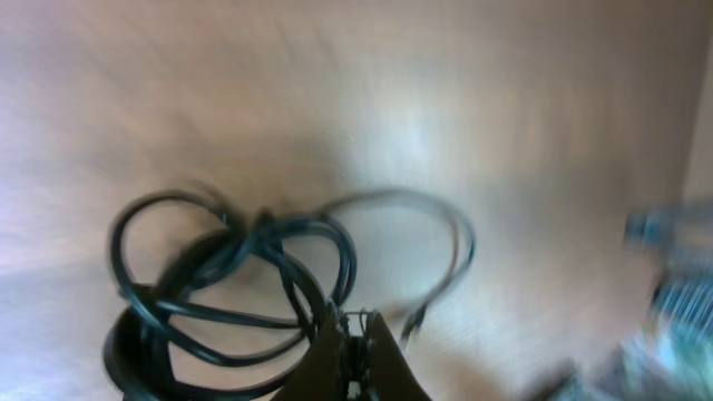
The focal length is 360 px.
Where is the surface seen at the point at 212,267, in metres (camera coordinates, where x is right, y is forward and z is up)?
(-0.092, 0.228, -0.042)

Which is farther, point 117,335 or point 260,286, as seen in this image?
point 260,286

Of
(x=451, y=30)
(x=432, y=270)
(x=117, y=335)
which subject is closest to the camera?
(x=117, y=335)

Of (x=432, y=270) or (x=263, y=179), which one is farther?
(x=432, y=270)

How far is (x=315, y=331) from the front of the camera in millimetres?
274

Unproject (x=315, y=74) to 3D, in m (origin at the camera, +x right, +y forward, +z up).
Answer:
(-0.029, 0.254, 0.090)

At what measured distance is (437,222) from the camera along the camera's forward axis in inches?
13.77

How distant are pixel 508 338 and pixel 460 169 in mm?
255

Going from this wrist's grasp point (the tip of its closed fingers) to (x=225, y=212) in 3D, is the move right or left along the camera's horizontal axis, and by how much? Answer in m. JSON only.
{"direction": "left", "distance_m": 0.086}

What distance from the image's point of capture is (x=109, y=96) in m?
0.193

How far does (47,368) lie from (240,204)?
13.8cm

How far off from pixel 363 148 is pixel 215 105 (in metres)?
0.115

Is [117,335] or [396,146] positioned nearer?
[117,335]

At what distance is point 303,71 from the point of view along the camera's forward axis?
249 mm

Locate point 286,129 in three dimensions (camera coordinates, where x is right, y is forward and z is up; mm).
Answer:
(-49, 250, 50)

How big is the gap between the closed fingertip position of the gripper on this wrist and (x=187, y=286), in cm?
16.4

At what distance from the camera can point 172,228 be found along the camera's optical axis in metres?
0.222

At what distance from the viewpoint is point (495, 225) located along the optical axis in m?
0.404

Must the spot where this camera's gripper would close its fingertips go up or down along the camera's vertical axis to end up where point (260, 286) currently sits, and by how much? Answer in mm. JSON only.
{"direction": "down", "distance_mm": 28}

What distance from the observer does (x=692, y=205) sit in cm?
72.6

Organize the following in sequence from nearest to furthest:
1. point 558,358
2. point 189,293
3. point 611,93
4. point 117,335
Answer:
point 117,335 < point 189,293 < point 611,93 < point 558,358

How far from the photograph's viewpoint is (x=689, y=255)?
739 millimetres

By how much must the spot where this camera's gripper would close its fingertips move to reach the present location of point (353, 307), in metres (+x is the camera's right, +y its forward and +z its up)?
(-0.002, 0.218, -0.058)

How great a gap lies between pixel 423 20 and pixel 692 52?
2.074ft

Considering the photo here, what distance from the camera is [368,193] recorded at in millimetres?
299

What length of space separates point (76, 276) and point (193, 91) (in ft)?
0.404

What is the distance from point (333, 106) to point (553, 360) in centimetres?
53.5
